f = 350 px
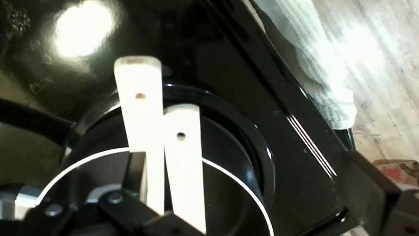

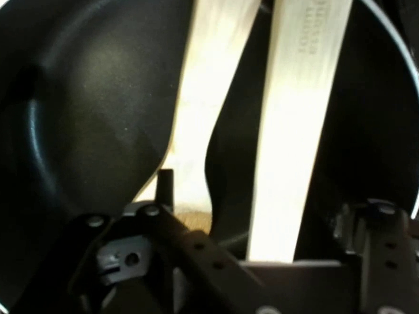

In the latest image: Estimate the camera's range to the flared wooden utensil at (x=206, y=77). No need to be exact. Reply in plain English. The depth is 144 mm.
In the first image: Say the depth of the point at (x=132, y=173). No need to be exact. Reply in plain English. Estimated at 131 mm.
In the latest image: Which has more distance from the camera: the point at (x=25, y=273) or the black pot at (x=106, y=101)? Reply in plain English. The black pot at (x=106, y=101), by depth.
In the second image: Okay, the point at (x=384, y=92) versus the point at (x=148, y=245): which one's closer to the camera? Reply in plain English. The point at (x=148, y=245) is nearer.
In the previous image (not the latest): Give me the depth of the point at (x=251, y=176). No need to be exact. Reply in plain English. I'd say 307 mm.
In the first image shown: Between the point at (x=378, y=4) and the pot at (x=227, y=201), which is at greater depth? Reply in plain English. The point at (x=378, y=4) is further.
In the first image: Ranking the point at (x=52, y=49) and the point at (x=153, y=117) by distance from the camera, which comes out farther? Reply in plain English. The point at (x=52, y=49) is farther.
